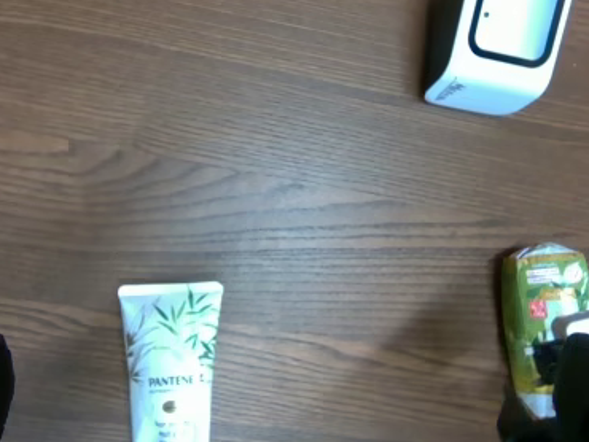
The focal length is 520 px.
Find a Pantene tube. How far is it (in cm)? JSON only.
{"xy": [171, 312], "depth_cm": 38.4}
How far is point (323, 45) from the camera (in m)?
0.448
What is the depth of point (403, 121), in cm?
45.2
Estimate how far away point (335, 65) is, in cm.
44.8
